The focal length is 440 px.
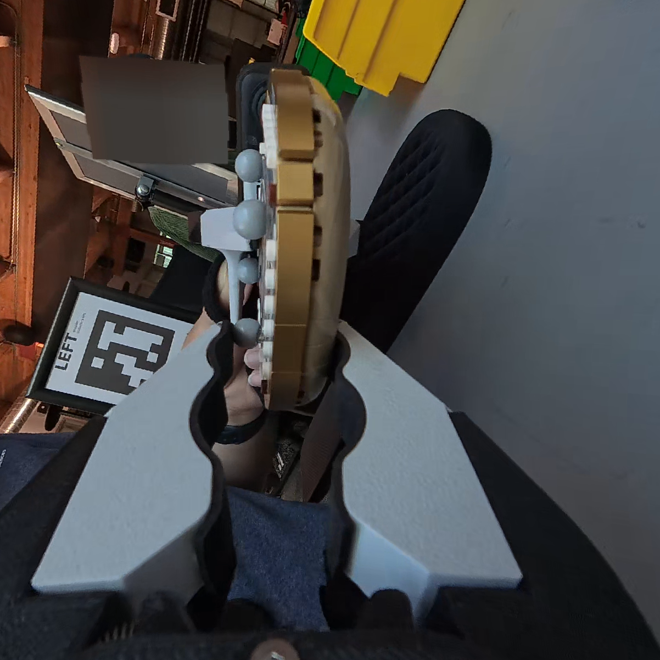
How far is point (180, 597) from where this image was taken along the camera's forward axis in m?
0.07

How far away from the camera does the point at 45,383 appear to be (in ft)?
2.46

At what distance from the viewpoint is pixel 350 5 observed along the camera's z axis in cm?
34.6

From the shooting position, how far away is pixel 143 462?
0.08 m

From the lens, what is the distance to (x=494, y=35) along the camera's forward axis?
29.8 cm

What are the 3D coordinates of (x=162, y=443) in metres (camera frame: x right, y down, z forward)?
(-0.033, 0.022, 0.081)

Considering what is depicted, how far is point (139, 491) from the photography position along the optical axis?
71 mm

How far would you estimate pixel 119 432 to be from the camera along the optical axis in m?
0.08

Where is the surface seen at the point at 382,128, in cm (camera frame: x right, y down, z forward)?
(4.8, -20.4, 48.0)

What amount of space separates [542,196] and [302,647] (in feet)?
0.66

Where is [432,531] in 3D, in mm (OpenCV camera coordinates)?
(15, 32, 70)

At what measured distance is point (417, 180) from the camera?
29.2cm

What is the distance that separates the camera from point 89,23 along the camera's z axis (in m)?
4.18
